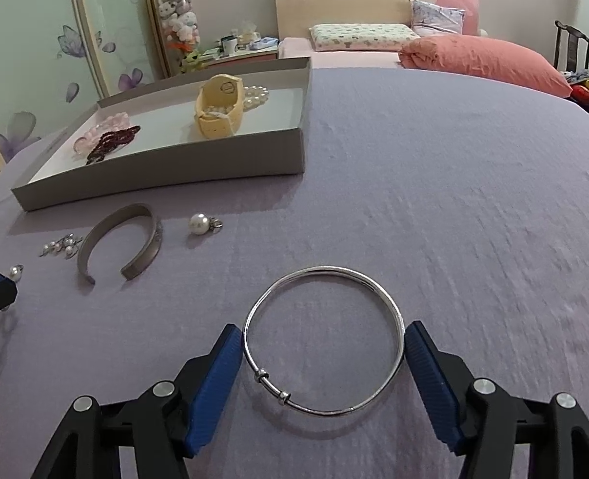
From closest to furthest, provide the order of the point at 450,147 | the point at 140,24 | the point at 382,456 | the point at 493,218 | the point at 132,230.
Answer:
the point at 382,456
the point at 493,218
the point at 132,230
the point at 450,147
the point at 140,24

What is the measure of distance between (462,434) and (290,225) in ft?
0.465

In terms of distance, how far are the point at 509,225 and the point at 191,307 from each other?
0.643 feet

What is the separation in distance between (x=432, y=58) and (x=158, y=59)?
6.243 feet

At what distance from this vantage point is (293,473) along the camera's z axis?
0.090m

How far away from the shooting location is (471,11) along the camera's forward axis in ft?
4.806

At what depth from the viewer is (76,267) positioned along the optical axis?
17.6 centimetres

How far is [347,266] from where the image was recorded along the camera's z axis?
0.500 feet

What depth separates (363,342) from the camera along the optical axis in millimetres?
124

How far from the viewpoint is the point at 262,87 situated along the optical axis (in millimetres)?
317

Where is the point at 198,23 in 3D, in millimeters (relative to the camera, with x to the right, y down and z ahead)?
(-740, -1569, 1697)

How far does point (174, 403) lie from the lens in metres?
0.069

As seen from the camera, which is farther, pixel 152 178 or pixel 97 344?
pixel 152 178

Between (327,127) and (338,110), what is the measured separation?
1.50 inches

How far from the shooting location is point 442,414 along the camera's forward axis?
0.065 meters

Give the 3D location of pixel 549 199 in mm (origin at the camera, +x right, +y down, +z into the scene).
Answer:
(196, -34, 170)

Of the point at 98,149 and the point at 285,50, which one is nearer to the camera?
the point at 98,149

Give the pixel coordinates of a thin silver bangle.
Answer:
[323,345]
